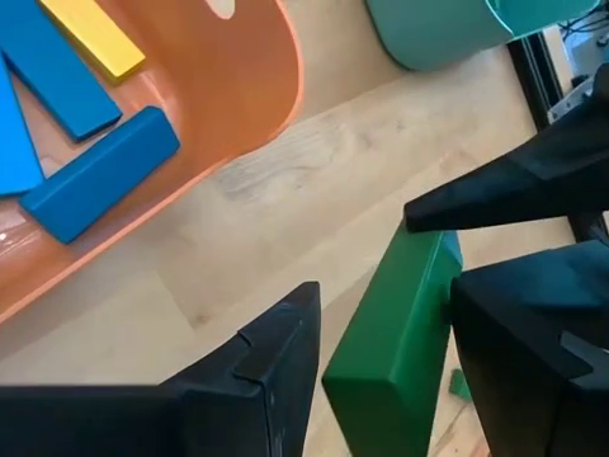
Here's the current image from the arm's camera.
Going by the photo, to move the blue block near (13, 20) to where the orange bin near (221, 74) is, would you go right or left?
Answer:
Right
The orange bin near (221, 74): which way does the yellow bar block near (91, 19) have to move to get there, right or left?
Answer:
Right
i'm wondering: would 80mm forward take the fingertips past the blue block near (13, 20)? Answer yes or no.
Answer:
No
